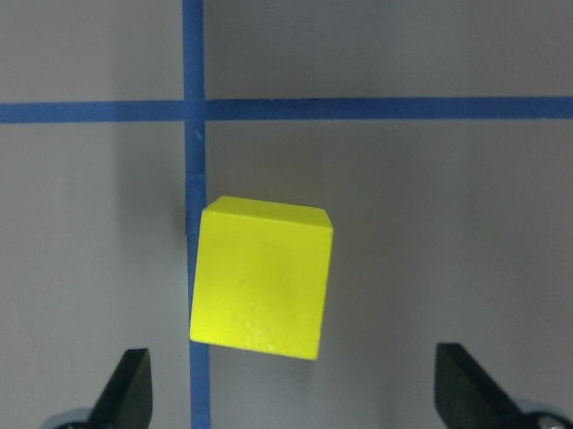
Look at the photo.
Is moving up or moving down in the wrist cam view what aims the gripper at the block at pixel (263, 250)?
up
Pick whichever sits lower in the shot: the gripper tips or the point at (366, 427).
the point at (366, 427)
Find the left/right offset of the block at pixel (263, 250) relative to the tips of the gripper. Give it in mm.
left 9
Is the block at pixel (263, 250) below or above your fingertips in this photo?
above
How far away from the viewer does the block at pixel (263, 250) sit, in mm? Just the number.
171
